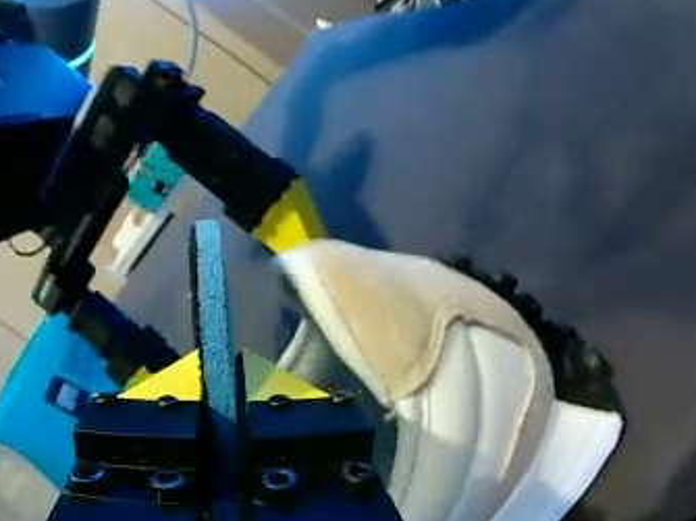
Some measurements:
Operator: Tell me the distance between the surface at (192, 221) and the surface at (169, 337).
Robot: Close to 32.3 centimeters.
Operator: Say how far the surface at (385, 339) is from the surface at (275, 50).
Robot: Approximately 214.6 centimeters.
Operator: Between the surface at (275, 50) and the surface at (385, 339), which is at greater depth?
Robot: The farther one is the surface at (275, 50).
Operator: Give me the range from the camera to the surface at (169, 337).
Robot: It's about 52.0 centimeters away.
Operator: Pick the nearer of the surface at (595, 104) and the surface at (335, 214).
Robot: The surface at (595, 104) is closer to the camera.
